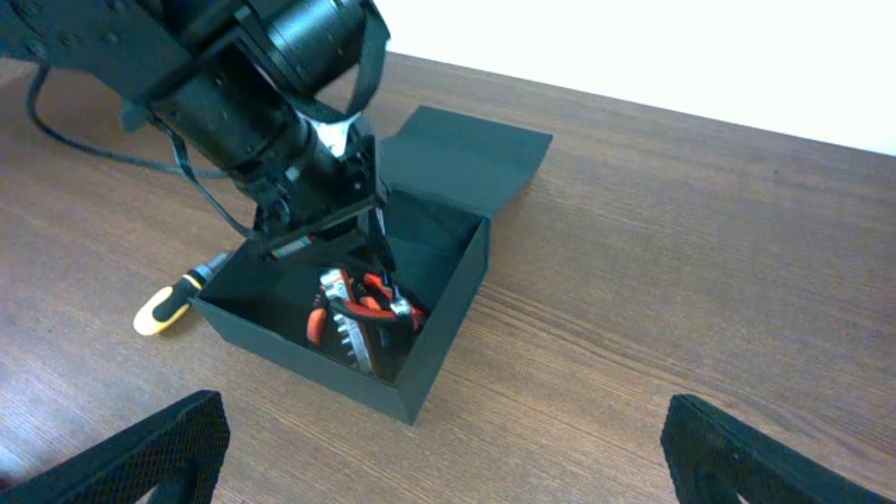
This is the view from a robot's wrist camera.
Horizontally, the yellow-handled screwdriver is offset from the gripper to the left.
The fingertips would draw even with the yellow-handled screwdriver after a forward move of 11.9 in.
